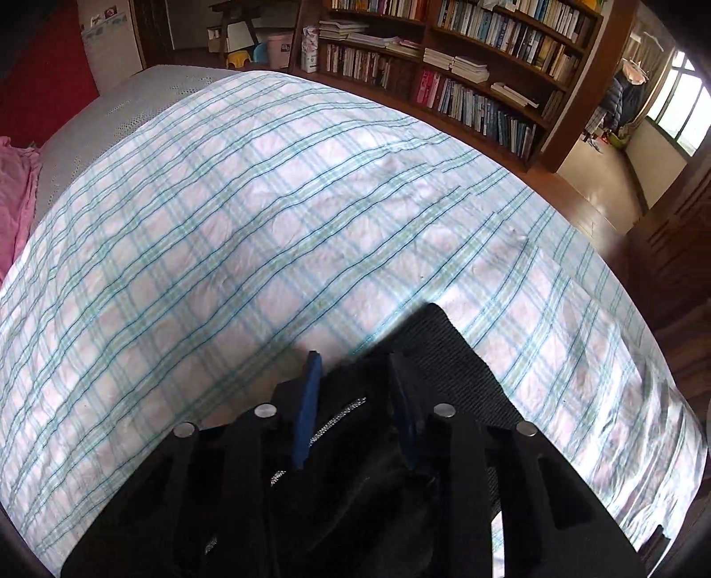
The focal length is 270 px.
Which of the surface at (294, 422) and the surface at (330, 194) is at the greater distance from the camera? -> Comparing the surface at (330, 194) and the surface at (294, 422), the more distant object is the surface at (330, 194).
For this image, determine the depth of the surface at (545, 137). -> The surface at (545, 137) lies at roughly 99.3 centimetres from the camera.
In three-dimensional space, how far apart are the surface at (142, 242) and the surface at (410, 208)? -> Measured in 3D, the distance from the surface at (142, 242) to the surface at (410, 208) is 17.3 centimetres.
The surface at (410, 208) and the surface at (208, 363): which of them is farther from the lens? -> Between the surface at (410, 208) and the surface at (208, 363), the one lying at greater depth is the surface at (410, 208).
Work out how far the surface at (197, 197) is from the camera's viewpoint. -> Relative to the camera, the surface at (197, 197) sits at a depth of 15.0 centimetres.
